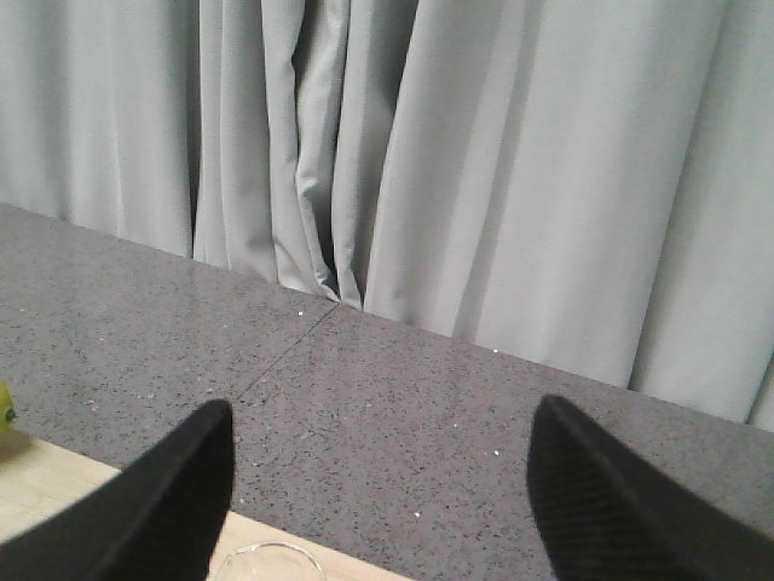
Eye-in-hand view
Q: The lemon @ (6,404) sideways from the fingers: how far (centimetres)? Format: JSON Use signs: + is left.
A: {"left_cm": 23.3}
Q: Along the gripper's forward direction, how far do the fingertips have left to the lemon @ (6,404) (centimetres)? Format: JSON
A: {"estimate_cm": 22.0}
